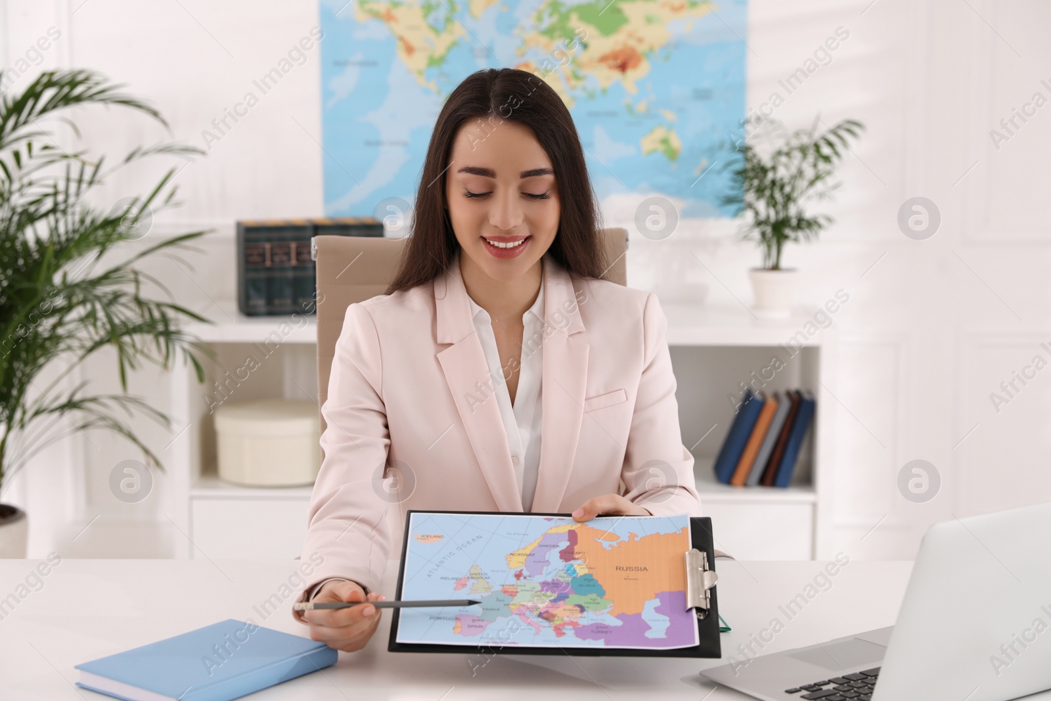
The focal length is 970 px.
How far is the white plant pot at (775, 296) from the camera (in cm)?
288.5
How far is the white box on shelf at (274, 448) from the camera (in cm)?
285.5
